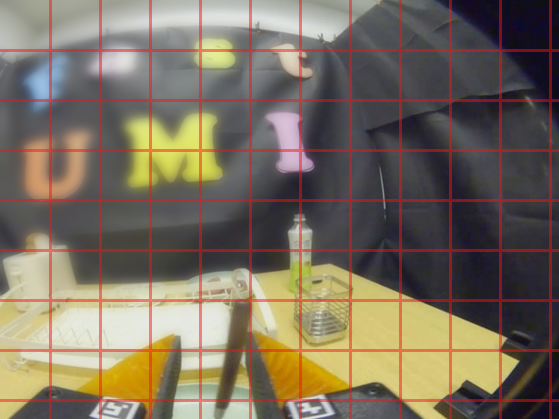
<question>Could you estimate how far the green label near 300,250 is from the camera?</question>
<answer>around 577 mm</answer>
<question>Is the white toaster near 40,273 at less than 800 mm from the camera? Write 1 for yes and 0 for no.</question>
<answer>1</answer>
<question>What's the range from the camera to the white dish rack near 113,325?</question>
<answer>around 331 mm</answer>
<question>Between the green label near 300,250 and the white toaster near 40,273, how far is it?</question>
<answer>around 610 mm</answer>
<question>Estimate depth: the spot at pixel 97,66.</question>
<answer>around 669 mm</answer>
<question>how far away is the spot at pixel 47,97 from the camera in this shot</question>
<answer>around 575 mm</answer>
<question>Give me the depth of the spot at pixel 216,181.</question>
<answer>around 849 mm</answer>
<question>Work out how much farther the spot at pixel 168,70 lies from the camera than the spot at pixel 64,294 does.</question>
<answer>around 465 mm</answer>
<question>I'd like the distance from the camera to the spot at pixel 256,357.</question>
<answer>around 102 mm</answer>
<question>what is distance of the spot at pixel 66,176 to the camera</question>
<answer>around 631 mm</answer>
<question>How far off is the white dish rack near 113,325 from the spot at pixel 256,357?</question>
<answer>around 398 mm</answer>
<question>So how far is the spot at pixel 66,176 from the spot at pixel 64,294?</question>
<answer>around 548 mm</answer>
